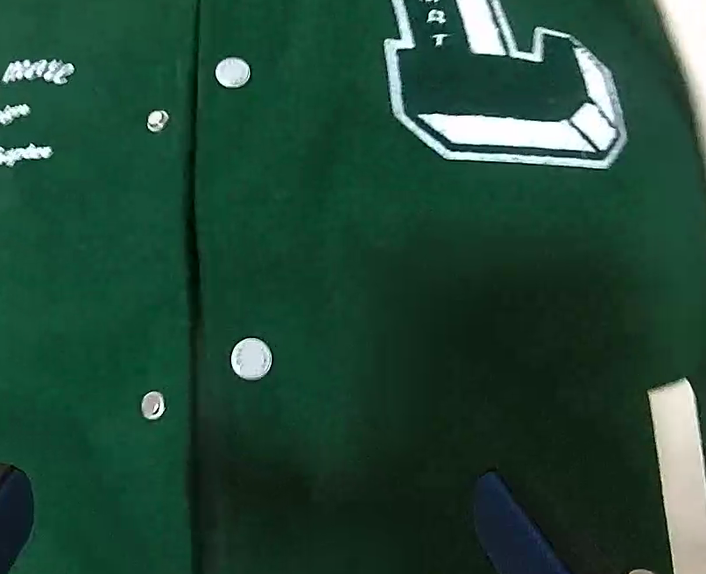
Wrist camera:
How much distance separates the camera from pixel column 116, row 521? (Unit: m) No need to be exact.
about 0.16 m

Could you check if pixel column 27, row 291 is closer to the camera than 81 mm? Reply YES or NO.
NO

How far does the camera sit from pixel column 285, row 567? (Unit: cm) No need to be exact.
about 15 cm

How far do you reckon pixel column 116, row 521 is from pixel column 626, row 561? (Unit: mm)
about 177 mm

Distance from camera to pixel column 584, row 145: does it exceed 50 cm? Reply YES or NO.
NO

